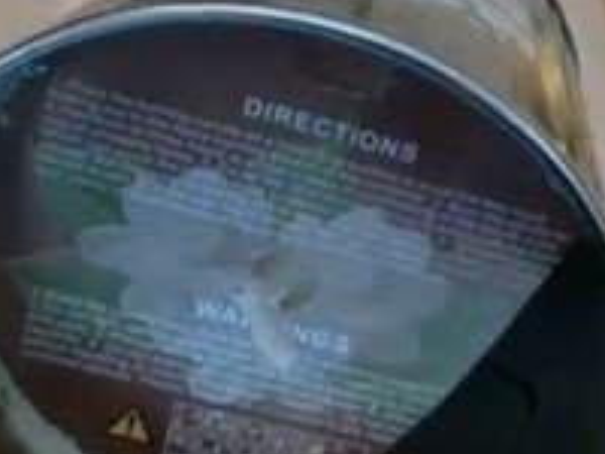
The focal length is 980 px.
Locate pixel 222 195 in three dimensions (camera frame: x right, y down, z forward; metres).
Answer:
(-0.009, -0.004, 0.121)

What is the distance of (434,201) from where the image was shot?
0.378 feet

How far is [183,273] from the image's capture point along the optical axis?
125 mm

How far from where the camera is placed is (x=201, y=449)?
0.422 feet

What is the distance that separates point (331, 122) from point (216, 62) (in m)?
0.015

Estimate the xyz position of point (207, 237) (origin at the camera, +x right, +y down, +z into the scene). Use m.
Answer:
(-0.011, 0.001, 0.123)

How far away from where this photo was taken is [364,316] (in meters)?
0.122

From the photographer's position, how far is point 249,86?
0.378 ft

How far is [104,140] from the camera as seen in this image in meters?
0.121

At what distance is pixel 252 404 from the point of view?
0.127 meters

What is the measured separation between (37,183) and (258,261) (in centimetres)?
2.7

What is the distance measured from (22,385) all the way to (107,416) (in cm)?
1.0

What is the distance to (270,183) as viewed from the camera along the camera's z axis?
11.9 cm

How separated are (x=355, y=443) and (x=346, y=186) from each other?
0.105ft

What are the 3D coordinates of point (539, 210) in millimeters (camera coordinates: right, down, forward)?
(27, -2, 111)

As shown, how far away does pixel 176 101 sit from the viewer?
0.118 metres
